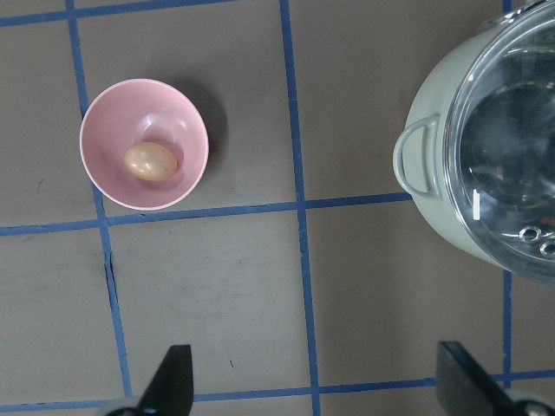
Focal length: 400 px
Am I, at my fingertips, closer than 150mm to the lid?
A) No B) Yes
A) No
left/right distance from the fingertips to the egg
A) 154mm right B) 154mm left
B) 154mm left
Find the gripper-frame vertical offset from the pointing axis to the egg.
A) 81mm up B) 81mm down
A) 81mm up
